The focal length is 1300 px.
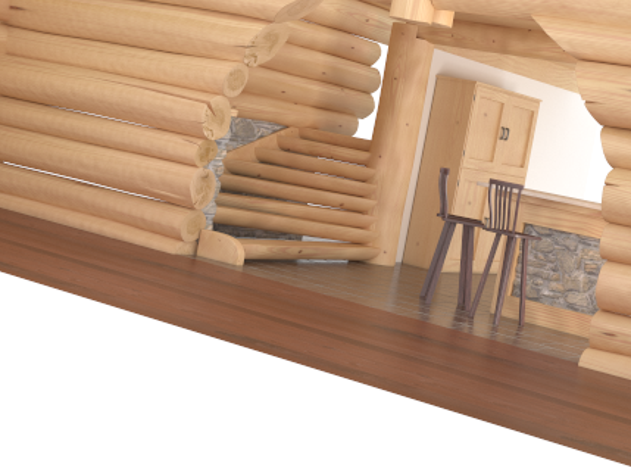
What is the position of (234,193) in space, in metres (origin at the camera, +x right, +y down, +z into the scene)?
(-0.95, -0.52, 15.67)

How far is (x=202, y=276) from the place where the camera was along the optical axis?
1184 centimetres

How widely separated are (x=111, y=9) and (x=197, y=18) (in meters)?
1.16

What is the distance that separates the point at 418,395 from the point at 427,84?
27.0 feet

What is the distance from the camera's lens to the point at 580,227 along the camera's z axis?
40.6 feet

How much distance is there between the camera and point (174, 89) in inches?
524

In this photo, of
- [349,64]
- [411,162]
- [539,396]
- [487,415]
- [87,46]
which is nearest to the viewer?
[487,415]

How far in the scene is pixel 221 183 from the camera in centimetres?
1497

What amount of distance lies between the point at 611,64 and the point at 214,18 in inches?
171

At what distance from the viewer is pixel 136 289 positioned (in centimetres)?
1038

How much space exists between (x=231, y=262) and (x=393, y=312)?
2143 millimetres

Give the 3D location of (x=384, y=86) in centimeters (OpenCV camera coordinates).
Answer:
(83, -182, 1570)

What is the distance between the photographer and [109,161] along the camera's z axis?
13.7m

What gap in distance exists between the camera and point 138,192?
44.3ft

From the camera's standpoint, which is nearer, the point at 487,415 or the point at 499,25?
the point at 487,415

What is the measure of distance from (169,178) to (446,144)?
4.34m

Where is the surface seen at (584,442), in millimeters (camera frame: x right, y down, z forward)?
(1555, 1189, 7522)

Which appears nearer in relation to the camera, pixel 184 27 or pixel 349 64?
pixel 184 27

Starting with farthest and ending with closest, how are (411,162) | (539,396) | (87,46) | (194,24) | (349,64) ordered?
1. (349,64)
2. (411,162)
3. (87,46)
4. (194,24)
5. (539,396)

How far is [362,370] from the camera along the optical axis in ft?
28.2

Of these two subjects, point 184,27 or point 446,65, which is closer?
point 184,27

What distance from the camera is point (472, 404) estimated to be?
8096 mm

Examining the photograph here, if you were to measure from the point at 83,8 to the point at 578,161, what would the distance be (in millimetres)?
9007
